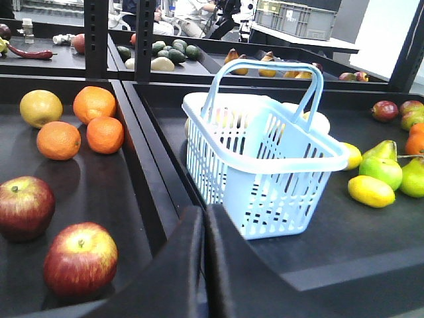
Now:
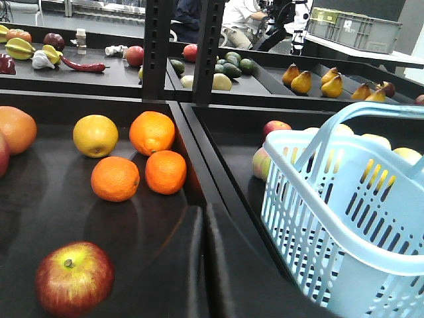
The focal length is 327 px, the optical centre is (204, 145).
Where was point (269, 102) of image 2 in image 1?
[206, 80]
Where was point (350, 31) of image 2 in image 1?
[291, 20]
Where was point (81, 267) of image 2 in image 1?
[25, 190]
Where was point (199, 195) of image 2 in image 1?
[132, 151]
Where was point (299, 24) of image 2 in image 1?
[245, 14]
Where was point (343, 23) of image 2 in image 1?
[285, 13]
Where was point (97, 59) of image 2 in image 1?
[44, 48]
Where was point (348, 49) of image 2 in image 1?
[290, 37]
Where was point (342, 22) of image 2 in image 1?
[285, 12]
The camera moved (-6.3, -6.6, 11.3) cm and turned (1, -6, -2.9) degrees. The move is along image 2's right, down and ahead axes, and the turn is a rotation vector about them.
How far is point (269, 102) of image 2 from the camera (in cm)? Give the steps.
Match in image 1: (206, 80)
Lens distortion: small
Without the rotation = (206, 80) rotated by (-1, 6, 2.9) degrees = (243, 87)
Parallax in x = 243 - 269 = -26 px
Pixels from centre = 243 - 204 = 39 px
Depth = (focal length × move right - pixels from centre × move ahead) / parallax = (327 × (-6.3) - 39 × 11.3) / (-26) = (-2060.1 - 440.7) / (-26) = -2500.8 / (-26) = 96.2 cm
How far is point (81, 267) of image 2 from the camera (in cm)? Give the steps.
Match in image 1: (25, 190)
Lens distortion: small
Without the rotation = (25, 190) rotated by (-1, 6, 2.9) degrees = (65, 186)
Parallax in y = 186 - 267 = -81 px
Pixels from centre = 186 - 145 = 41 px
Depth = (focal length × move down - pixels from centre × move ahead) / parallax = (327 × (-6.6) - 41 × 11.3) / (-81) = (-2158.2 - 463.3) / (-81) = -2621.5 / (-81) = 32.4 cm
